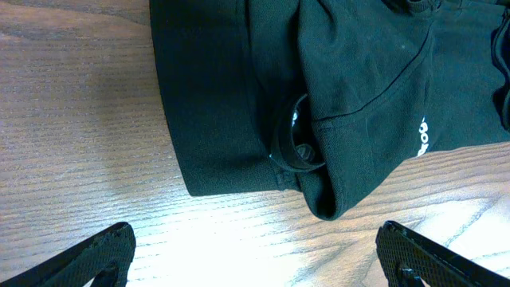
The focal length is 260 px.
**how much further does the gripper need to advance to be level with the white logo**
14 centimeters forward.

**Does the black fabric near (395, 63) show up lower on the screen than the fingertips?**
No.

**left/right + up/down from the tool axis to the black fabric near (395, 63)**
Move 12 centimeters to the right and 4 centimeters up.

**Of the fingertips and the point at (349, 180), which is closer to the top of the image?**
The point at (349, 180) is closer to the top edge than the fingertips.

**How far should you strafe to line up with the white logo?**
Approximately 15 centimeters to the right.

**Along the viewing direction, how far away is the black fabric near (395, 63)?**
That's 22 centimeters.

